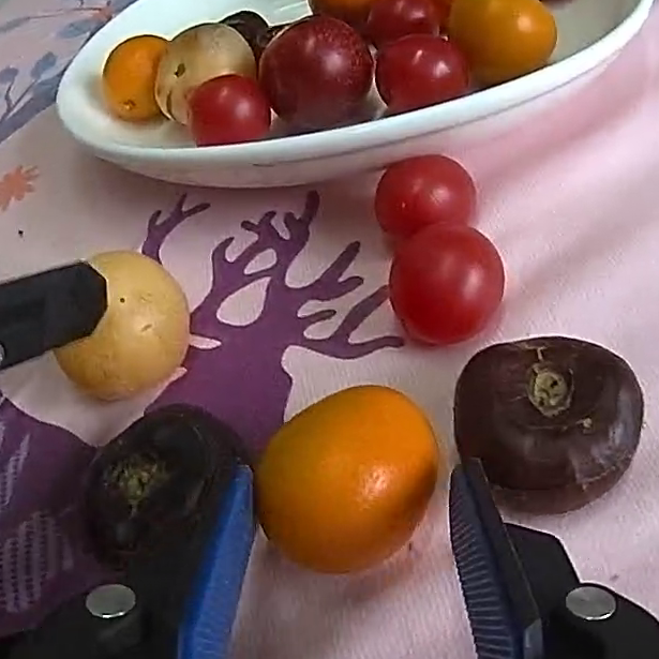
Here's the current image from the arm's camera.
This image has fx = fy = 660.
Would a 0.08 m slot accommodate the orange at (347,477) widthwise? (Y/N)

Y.

